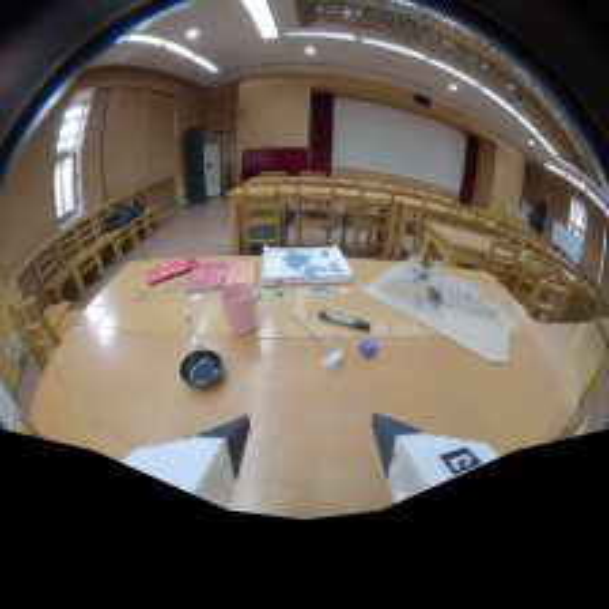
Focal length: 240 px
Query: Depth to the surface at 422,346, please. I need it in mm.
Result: Approximately 528 mm.
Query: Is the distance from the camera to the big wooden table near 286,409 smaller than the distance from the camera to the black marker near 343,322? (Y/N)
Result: Y
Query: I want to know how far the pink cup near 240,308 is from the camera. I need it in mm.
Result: About 506 mm.
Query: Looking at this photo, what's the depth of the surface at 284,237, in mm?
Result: It's roughly 2731 mm from the lens.
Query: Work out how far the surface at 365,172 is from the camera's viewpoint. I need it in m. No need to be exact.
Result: About 5.64 m.
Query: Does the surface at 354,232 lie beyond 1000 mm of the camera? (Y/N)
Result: Y
